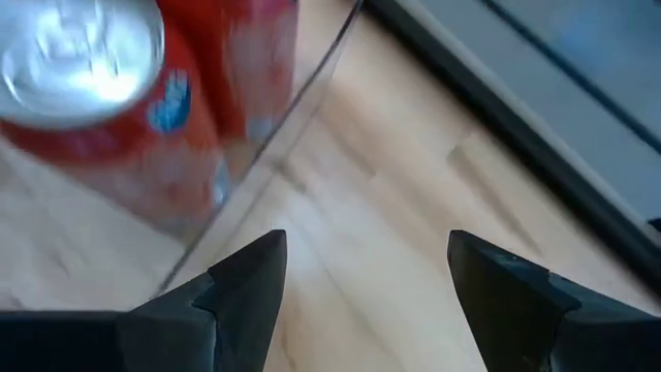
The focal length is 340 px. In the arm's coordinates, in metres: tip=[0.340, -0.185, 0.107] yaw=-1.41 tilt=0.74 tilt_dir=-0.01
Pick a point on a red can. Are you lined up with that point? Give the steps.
Red can: pixel (88, 98)
Spot straight below the gripper: (324, 279)
Gap right in the picture ≈ -0.084 m
Gap up in the picture ≈ 0.035 m
Picture right, in the arm's axes = (cos(yaw), sin(yaw)) = (cos(-1.41), sin(-1.41)) = (0.160, -0.987)
Picture up, in the arm's axes = (-sin(yaw), cos(yaw)) = (0.987, 0.160)
Move = gap right × picture right + gap up × picture up = -0.084 × (0.160, -0.987) + 0.035 × (0.987, 0.160) = (0.021, 0.089) m
New position = tip + move = (0.340, -0.185) + (0.021, 0.089) = (0.361, -0.096) m
Distance to move = √(0.021² + 0.089²) = 0.091 m
Lined up (within 0.02 m)? 0.091 ≥ 0.02, so no
